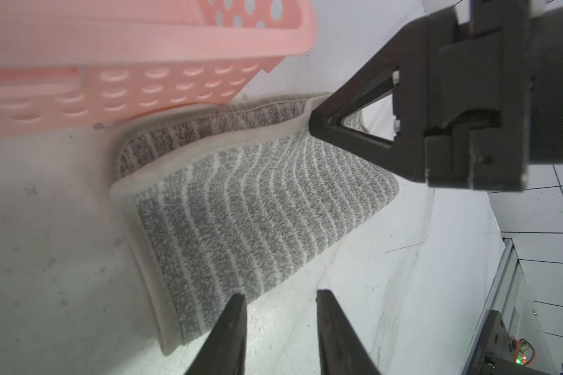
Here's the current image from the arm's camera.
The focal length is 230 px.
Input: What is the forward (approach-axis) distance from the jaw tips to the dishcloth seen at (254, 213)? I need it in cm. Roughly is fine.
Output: 6
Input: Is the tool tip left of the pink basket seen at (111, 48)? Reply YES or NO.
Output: NO.
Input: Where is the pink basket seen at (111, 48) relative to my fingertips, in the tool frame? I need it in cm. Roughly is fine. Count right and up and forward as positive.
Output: (-4, 9, 1)
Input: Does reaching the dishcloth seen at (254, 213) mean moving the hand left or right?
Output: left
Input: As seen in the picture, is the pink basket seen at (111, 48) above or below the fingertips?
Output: Above.
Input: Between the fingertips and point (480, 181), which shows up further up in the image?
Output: Point (480, 181).
